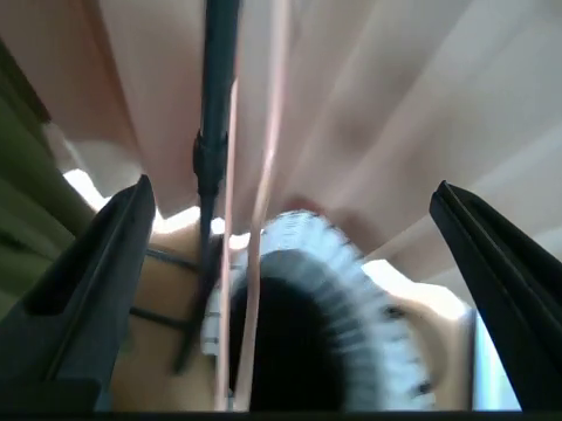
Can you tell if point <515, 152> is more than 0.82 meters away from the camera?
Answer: nope
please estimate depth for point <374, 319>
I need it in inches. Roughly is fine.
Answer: 28 inches
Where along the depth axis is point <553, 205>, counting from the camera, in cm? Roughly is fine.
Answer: 66 centimeters
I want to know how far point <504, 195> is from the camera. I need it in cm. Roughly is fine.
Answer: 68 centimeters
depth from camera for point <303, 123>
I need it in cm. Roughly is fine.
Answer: 64 centimeters
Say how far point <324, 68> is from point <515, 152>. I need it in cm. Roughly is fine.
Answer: 32 centimeters
